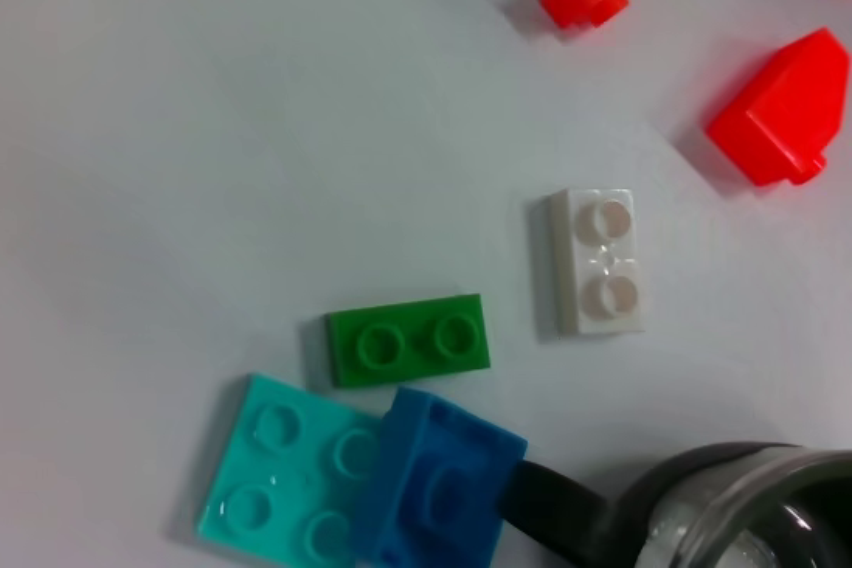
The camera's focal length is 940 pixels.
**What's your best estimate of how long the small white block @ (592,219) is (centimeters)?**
3.1 cm

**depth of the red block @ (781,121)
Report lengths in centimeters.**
21.0 cm

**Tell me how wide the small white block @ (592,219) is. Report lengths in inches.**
0.7 in

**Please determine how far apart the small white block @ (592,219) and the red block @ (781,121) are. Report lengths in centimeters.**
4.9 cm

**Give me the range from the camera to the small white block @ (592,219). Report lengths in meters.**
0.202 m

